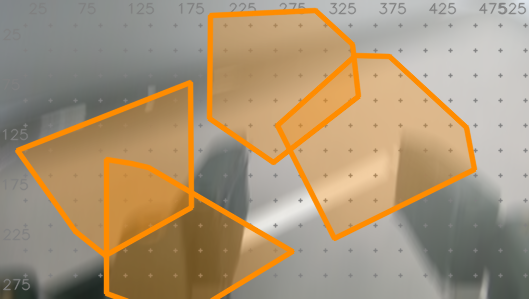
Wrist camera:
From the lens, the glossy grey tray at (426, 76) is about 0.17 m away.
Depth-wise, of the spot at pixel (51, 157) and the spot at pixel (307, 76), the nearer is the spot at pixel (51, 157).
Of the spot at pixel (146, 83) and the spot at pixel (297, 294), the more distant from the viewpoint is the spot at pixel (146, 83).
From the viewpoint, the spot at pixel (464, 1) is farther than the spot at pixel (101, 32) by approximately 0.11 m.
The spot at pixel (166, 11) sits 0.12 m from the camera.
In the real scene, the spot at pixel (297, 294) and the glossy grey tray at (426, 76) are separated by 0.13 m, point to point.
